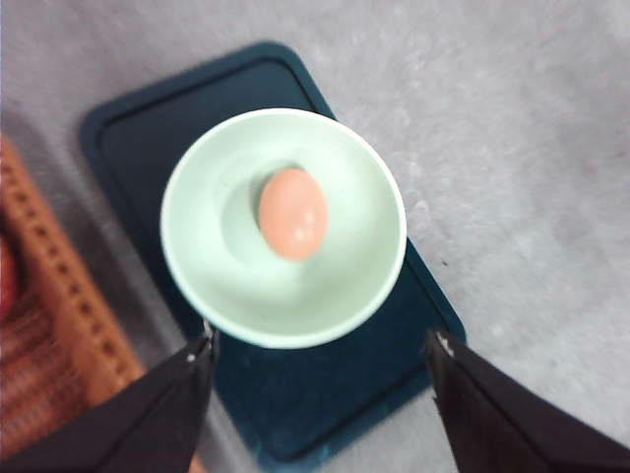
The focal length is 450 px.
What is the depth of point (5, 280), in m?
0.23
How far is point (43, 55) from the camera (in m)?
0.30
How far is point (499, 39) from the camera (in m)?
0.39
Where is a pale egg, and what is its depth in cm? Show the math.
Location: (291, 209)
Edge pixels: (292, 168), (292, 259)
Size in pixels = 259 - 168 = 91 px
Actual size ≈ 6.0 cm
Depth = focal length × actual size / size in pixels = 450 × 6.0 / 91 = 29.7 cm
